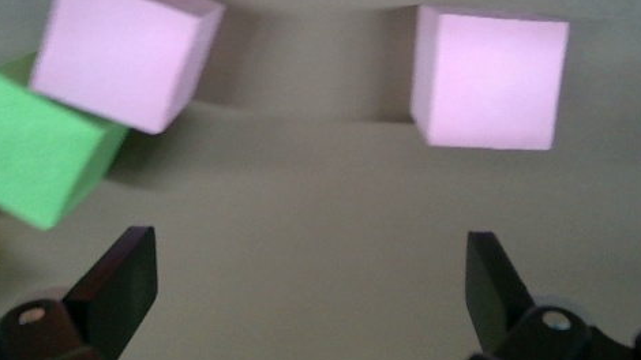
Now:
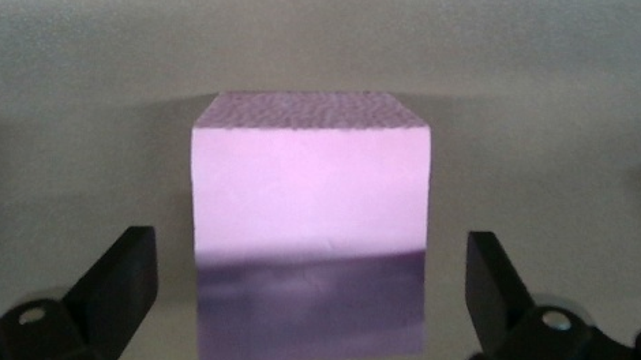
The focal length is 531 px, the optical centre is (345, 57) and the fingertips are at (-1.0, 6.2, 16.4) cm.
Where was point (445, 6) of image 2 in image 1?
out of view
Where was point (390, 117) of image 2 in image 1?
[543, 17]
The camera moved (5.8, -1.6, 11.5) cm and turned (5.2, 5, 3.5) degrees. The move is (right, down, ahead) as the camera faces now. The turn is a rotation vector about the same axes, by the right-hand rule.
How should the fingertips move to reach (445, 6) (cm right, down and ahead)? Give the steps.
In image 1: out of view, so can't triangulate
Depth ≈ 19.0 cm
Right of the camera = (x − centre x) × depth ÷ focal length = (445 − 345) × 19.0 ÷ 531 = 3.6 cm
Down from the camera = (y − centre y) × depth ÷ focal length = (6 − 57) × 19.0 ÷ 531 = -1.8 cm
Offset = (right, down, depth) − fingertips = (3.6, -1.8, 19.0) − (-1.0, 6.2, 16.4) = (4.6, -8.0, 2.6) cm
Would the fingertips close on that exact spot? no
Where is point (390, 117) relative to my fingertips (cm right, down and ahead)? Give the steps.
In image 1: (543, 17)
Lens distortion: small
Corrected for the turn = (543, 17) rotated by (-5.2, -5, -3.5) degrees = (490, 55)
Parallax in x = 490 − 390 = 100 px
Pixels from centre = 490 − 345 = 145 px
Depth = (focal length × move right − pixels from centre × move ahead) ÷ parallax = (531 × 5.8 − 145 × 11.5) ÷ 100 = (3079.8 − 1667.5) ÷ 100 = 1412.3 ÷ 100 = 14.1 cm
Right of the camera = (x − centre x) × depth ÷ focal length = (390 − 345) × 14.1 ÷ 531 = 1.2 cm
Down from the camera = (y − centre y) × depth ÷ focal length = (117 − 57) × 14.1 ÷ 531 = 1.6 cm
Offset = (right, down, depth) − fingertips = (1.2, 1.6, 14.1) − (-1.0, 6.2, 16.4) = (2.2, -4.6, -2.3) cm
Would the fingertips close on that exact spot? no
